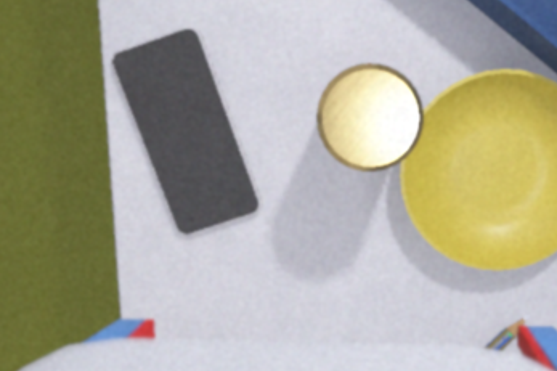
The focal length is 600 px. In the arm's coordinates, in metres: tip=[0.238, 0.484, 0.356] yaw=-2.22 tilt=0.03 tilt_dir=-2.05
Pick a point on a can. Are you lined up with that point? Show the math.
Can: at (369, 118)
Spot straight below the gripper: (349, 162)
Error right in the picture ≈ 0.014 m
Error up in the picture ≈ 0.039 m
Picture right, in the arm's axes = (cos(yaw), sin(yaw)) = (cos(-2.22), sin(-2.22)) = (-0.605, -0.797)
Picture up, in the arm's axes = (-sin(yaw), cos(yaw)) = (0.797, -0.605)
Move = error right × picture right + error up × picture up = 0.014 × (-0.605, -0.797) + 0.039 × (0.797, -0.605) = (0.023, -0.035) m
Target = tip + move = (0.238, 0.484) + (0.023, -0.035) = (0.261, 0.449) m
Distance to move = √(0.023² + (-0.035)²) = 0.042 m
Lined up (within 0.02 m)? 0.042 ≥ 0.02, so no
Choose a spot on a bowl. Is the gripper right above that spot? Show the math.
Bowl: at (503, 171)
Spot straight below the gripper: (349, 162)
Error right in the picture ≈ 0.125 m
Error up in the picture ≈ -0.007 m
Picture right, in the arm's axes = (cos(yaw), sin(yaw)) = (cos(-2.22), sin(-2.22)) = (-0.605, -0.797)
Picture up, in the arm's axes = (-sin(yaw), cos(yaw)) = (0.797, -0.605)
Move = error right × picture right + error up × picture up = 0.125 × (-0.605, -0.797) + (-0.007) × (0.797, -0.605) = (-0.081, -0.095) m
Target = tip + move = (0.238, 0.484) + (-0.081, -0.095) = (0.157, 0.389) m
Distance to move = √((-0.081)² + (-0.095)²) = 0.125 m
Lined up (within 0.02 m)? 0.125 ≥ 0.02, so no
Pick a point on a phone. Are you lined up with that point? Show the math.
Phone: at (187, 130)
Spot straight below the gripper: (349, 162)
Error right in the picture ≈ -0.130 m
Error up in the picture ≈ 0.026 m
Picture right, in the arm's axes = (cos(yaw), sin(yaw)) = (cos(-2.22), sin(-2.22)) = (-0.605, -0.797)
Picture up, in the arm's axes = (-sin(yaw), cos(yaw)) = (0.797, -0.605)
Move = error right × picture right + error up × picture up = -0.130 × (-0.605, -0.797) + 0.026 × (0.797, -0.605) = (0.099, 0.088) m
Target = tip + move = (0.238, 0.484) + (0.099, 0.088) = (0.337, 0.572) m
Distance to move = √(0.099² + 0.088²) = 0.132 m
Lined up (within 0.02 m)? 0.132 ≥ 0.02, so no
